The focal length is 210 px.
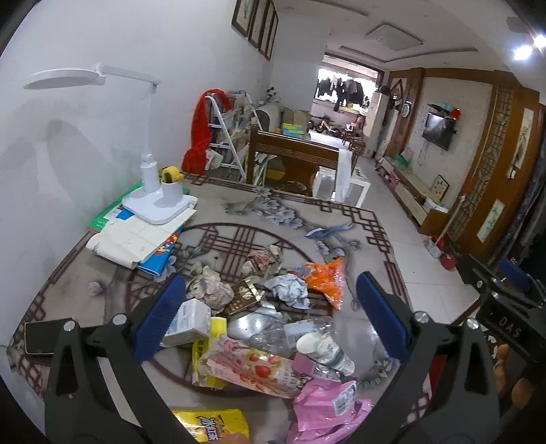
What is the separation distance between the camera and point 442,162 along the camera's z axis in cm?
224.8

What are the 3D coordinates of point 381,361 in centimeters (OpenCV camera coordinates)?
(21.5, 28.5, 29.4)

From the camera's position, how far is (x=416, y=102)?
2820 millimetres

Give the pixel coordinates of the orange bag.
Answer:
(326, 278)

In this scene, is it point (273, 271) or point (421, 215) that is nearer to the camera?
point (273, 271)

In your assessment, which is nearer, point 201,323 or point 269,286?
point 201,323

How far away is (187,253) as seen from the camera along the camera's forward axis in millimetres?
458

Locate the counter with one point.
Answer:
(85, 273)

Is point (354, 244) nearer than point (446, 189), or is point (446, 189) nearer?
point (354, 244)

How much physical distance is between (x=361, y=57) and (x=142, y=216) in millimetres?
5318

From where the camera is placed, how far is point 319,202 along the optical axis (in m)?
0.759

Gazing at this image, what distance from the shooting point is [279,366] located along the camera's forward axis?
0.792 ft

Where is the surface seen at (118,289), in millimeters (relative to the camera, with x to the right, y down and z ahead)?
(-317, 154, 333)

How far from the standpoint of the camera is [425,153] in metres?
2.680

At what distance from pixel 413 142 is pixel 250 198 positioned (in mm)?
3739

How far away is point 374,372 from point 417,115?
4.199m

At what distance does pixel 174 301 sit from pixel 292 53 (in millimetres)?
3667

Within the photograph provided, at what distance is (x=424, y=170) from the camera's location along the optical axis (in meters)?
2.660

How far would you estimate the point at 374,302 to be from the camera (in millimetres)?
88
